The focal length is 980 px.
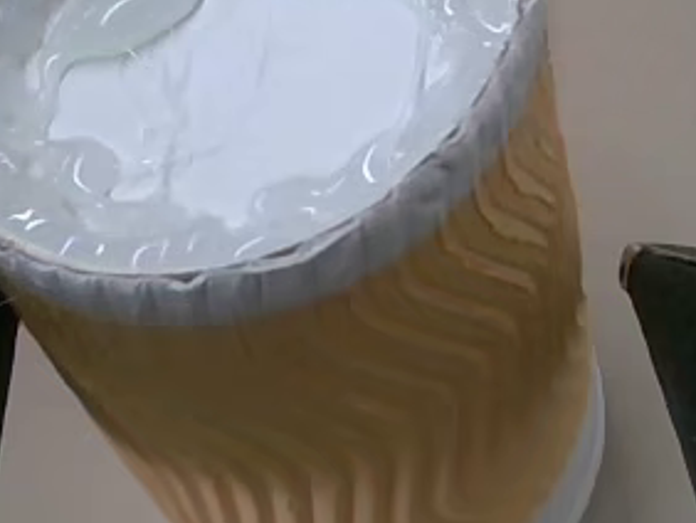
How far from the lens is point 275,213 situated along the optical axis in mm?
68

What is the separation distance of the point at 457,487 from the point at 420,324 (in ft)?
0.079

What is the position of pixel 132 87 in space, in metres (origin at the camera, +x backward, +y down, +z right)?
(-0.077, -0.014, -0.018)

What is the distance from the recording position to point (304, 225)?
6.7 centimetres

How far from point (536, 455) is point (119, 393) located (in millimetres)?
46

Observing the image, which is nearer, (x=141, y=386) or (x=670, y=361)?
(x=141, y=386)

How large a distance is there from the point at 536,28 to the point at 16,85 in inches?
1.63

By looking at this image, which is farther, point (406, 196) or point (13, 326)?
point (13, 326)

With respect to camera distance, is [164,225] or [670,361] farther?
[670,361]

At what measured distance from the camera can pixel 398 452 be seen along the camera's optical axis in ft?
0.276

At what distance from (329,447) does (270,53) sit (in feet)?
0.107

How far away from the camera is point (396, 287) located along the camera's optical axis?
0.236 feet

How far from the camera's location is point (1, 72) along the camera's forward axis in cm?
7.8

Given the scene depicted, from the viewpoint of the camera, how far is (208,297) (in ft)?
0.218

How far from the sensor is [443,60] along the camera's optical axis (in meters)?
0.072

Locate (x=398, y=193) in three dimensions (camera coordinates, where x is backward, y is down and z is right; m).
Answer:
(-0.067, -0.005, 0.003)

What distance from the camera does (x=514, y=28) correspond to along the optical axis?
0.233ft

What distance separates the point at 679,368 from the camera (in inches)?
3.81

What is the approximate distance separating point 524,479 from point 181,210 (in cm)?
5.3

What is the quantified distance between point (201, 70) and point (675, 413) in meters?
0.058

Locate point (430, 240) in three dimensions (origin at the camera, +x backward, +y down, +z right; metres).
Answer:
(-0.071, -0.002, 0.006)
